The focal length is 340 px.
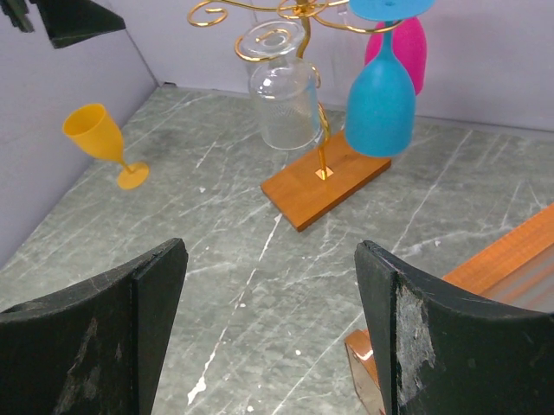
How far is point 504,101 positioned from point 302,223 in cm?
41.9

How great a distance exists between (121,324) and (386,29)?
307 millimetres

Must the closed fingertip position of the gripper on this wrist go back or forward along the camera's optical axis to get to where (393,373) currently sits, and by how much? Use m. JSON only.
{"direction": "back", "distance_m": 0.047}

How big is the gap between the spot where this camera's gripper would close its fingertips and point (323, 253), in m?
0.41

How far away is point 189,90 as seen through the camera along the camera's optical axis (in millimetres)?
886

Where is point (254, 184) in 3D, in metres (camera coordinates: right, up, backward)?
(-0.055, 0.040, -0.661)

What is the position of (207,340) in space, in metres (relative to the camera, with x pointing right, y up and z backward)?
(-0.115, -0.204, -0.512)

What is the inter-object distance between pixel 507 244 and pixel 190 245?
1.664ft

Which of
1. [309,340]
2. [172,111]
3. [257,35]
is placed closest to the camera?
[257,35]

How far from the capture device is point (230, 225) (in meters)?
0.62

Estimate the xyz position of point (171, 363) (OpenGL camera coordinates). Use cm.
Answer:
(-16.6, -23.6, -50.3)

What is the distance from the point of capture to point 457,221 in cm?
53.5

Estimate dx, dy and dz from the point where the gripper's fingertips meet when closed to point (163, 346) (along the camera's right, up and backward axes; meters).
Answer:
(-0.039, -0.033, 0.031)

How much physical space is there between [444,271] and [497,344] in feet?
1.61

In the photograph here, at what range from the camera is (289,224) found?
596 millimetres

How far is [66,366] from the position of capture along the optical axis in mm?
64

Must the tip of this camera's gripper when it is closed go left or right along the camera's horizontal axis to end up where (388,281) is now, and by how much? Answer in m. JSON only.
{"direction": "right", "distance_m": 0.036}

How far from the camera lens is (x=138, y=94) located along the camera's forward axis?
907 millimetres

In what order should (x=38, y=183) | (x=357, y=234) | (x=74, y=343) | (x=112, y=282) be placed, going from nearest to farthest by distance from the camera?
(x=74, y=343), (x=112, y=282), (x=357, y=234), (x=38, y=183)

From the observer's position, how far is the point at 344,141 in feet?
2.13

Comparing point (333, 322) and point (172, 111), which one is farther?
point (172, 111)

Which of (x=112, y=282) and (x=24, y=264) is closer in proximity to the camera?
(x=112, y=282)

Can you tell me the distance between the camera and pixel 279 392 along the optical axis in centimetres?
45.3

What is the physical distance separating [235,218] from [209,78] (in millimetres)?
431

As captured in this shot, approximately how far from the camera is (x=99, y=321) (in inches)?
2.98

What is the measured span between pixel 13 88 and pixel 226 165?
0.43m
